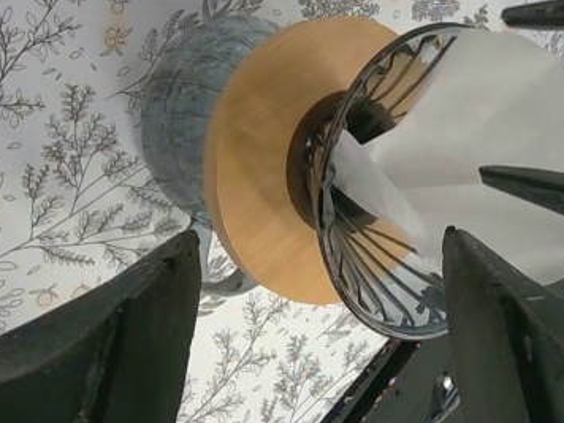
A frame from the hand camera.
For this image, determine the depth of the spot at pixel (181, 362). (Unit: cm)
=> 13.4cm.
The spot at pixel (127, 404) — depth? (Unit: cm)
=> 9.8cm.
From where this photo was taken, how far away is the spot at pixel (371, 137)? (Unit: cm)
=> 20.2cm.
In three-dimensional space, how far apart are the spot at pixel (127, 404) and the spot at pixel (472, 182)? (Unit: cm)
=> 14.3cm.
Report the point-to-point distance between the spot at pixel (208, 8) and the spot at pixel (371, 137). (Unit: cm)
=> 16.0cm.
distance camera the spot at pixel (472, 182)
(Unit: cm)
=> 20.4cm.
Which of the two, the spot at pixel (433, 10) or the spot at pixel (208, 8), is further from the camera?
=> The spot at pixel (433, 10).
